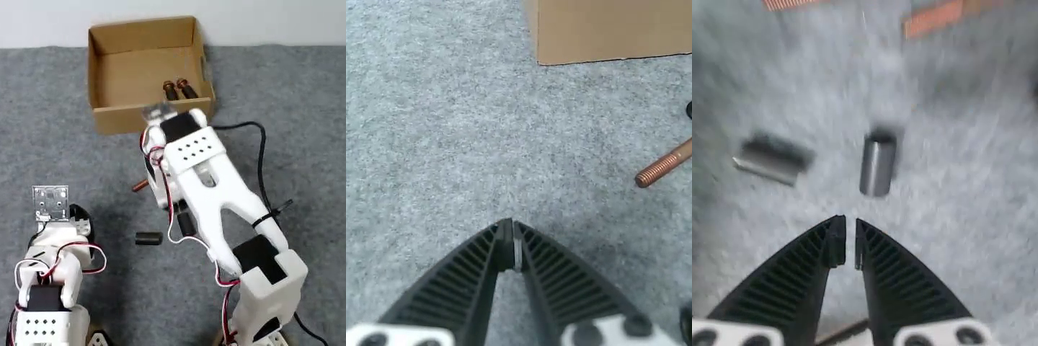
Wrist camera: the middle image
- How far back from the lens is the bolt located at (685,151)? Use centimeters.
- 19.6 centimeters
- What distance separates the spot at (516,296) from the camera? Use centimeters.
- 16.7 centimeters
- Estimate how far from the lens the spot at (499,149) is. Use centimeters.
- 21.2 centimeters
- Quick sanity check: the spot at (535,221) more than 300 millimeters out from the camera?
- no
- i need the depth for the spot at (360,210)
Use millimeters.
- 193 millimeters
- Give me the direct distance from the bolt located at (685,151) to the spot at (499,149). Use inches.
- 4.5 inches
